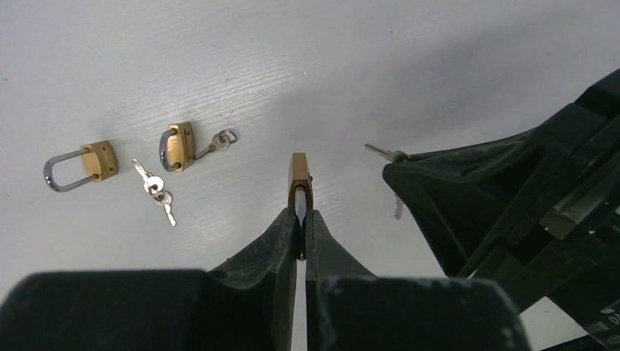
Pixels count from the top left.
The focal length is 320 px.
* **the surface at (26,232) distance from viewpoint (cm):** 27.8
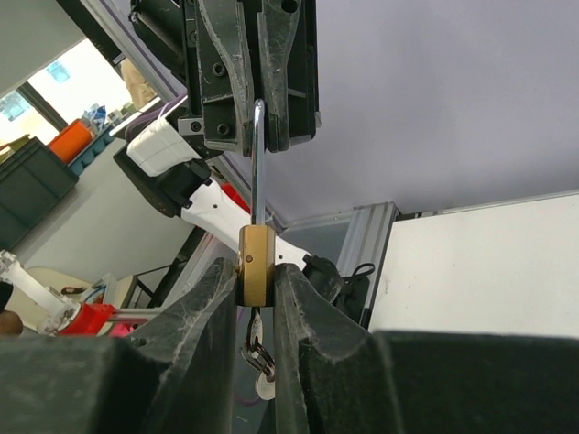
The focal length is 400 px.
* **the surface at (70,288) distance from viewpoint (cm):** 196.2
